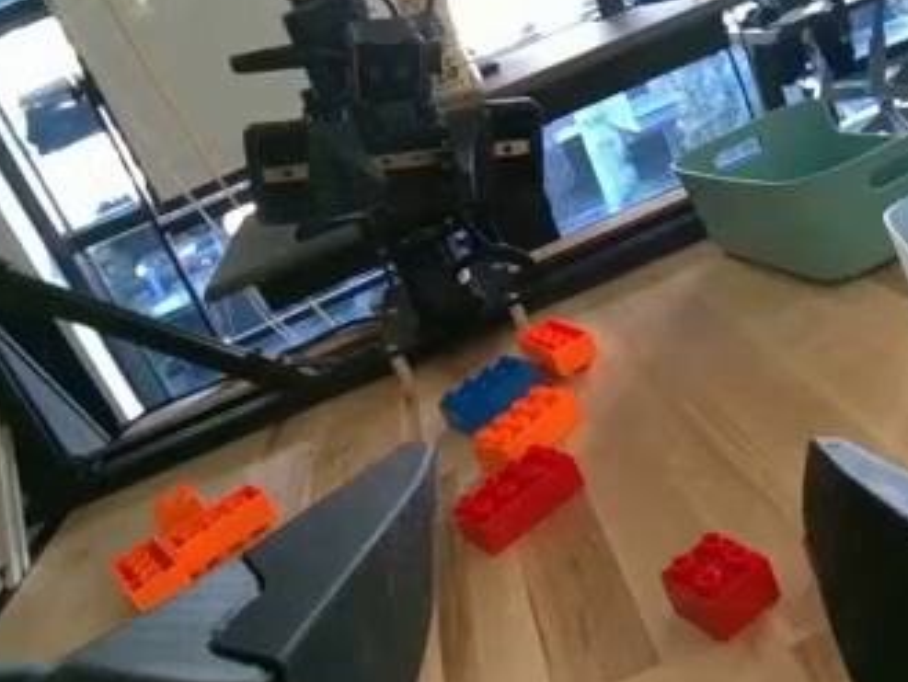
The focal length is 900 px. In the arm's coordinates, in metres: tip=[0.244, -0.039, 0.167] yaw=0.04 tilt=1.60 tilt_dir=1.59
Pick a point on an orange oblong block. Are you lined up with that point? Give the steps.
Orange oblong block: at (539, 418)
Spot straight below the gripper: below the image
Gap right in the image: about -0.071 m
Gap up in the image: about 0.391 m
Image right, in the arm's axes = (cos(yaw), sin(yaw)) = (cos(0.04), sin(0.04)) = (0.999, 0.040)
Image up, in the arm's axes = (-sin(yaw), cos(yaw)) = (-0.040, 0.999)
Move = gap right * image right + gap up * image up = -0.071 * (0.999, 0.040) + 0.391 * (-0.040, 0.999) = (-0.087, 0.388) m
Goal = tip + move = (0.244, -0.039) + (-0.087, 0.388) = (0.157, 0.349) m
Distance to move = sqrt((-0.087)^2 + 0.388^2) = 0.398 m
Lined up (within 0.02 m)? 0.398 >= 0.02, so no
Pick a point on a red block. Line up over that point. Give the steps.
Red block: at (724, 592)
Spot straight below the gripper: below the image
Gap right in the image: about 0.002 m
Gap up in the image: about 0.191 m
Image right, in the arm's axes = (cos(yaw), sin(yaw)) = (cos(0.04), sin(0.04)) = (0.999, 0.040)
Image up, in the arm's axes = (-sin(yaw), cos(yaw)) = (-0.040, 0.999)
Move = gap right * image right + gap up * image up = 0.002 * (0.999, 0.040) + 0.191 * (-0.040, 0.999) = (-0.006, 0.191) m
Goal = tip + move = (0.244, -0.039) + (-0.006, 0.191) = (0.238, 0.152) m
Distance to move = sqrt((-0.006)^2 + 0.191^2) = 0.191 m
Lined up before moving (within 0.02 m)? 0.191 >= 0.02, so no
